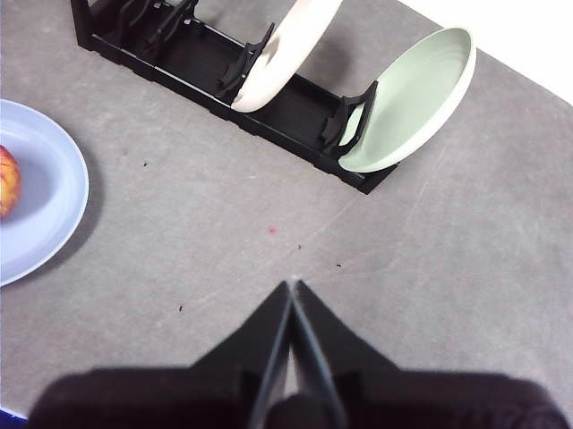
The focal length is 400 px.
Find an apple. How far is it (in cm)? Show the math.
Position in the image: (11, 182)
Edges: (10, 154), (10, 211)
Size in pixels = 211 - 154 = 57 px
Actual size: about 5.2 cm
Distance from the camera = focal length * actual size / size in pixels = 400 * 5.2 / 57 = 36.5 cm
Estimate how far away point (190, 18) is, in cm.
52.9
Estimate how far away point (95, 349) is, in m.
0.37
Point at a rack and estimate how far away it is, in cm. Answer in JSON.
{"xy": [156, 37], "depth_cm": 47.8}
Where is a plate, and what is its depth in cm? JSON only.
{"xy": [424, 84], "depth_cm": 46.8}
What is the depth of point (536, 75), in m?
0.78
